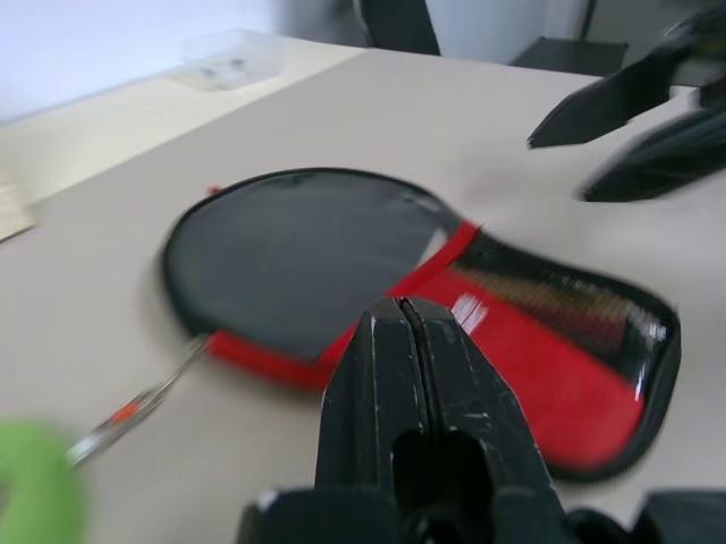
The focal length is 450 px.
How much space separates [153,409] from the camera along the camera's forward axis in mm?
197

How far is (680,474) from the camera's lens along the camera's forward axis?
0.169m

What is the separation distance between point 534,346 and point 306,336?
0.103 meters

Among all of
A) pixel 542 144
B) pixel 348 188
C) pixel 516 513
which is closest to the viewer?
pixel 516 513

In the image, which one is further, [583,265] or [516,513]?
[583,265]

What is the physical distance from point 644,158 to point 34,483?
24.9 cm

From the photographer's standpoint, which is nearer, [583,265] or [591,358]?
[591,358]

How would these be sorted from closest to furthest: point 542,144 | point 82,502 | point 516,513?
point 516,513, point 82,502, point 542,144

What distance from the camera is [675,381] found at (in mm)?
192

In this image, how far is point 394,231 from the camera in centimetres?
28.9

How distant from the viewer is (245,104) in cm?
51.6

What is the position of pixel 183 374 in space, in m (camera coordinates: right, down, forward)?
(-0.084, 0.047, 0.211)

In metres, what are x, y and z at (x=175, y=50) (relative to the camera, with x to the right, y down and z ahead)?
(-0.269, -0.322, 0.641)

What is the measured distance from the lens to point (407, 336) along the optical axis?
0.243 feet

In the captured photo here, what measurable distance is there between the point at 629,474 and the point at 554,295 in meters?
0.087

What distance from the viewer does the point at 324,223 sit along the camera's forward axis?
0.977 feet

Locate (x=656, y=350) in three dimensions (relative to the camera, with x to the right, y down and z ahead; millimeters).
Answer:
(129, 34, 196)

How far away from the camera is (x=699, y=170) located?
16.2 centimetres

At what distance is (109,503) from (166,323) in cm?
9.2

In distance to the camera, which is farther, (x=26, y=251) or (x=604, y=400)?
(x=26, y=251)

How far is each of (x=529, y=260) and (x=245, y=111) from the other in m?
0.377

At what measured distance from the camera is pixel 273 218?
11.99 inches

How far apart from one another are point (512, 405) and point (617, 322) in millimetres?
174
